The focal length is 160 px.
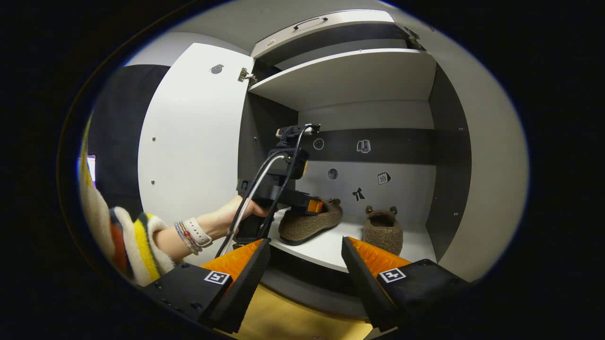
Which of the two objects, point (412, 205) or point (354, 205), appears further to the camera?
point (354, 205)

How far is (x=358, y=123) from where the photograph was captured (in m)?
0.447

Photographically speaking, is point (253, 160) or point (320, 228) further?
point (253, 160)

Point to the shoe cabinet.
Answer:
(444,156)

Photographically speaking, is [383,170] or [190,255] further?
[383,170]

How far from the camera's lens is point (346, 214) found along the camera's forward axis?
0.482 meters

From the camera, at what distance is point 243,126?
38.6 centimetres

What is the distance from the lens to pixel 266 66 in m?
0.409

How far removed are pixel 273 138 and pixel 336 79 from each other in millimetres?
295

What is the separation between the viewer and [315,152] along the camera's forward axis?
544 millimetres

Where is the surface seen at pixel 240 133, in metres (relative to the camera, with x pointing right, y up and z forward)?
(-0.176, 0.128, 0.382)

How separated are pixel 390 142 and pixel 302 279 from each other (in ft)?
1.789

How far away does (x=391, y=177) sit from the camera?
15.59 inches

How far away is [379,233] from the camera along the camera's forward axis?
19.4 cm

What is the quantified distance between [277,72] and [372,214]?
24.65 inches

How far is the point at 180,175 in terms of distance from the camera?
10.09 inches

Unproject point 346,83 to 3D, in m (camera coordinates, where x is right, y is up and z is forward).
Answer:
(0.118, 0.281, 0.328)

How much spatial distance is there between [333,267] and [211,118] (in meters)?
0.458
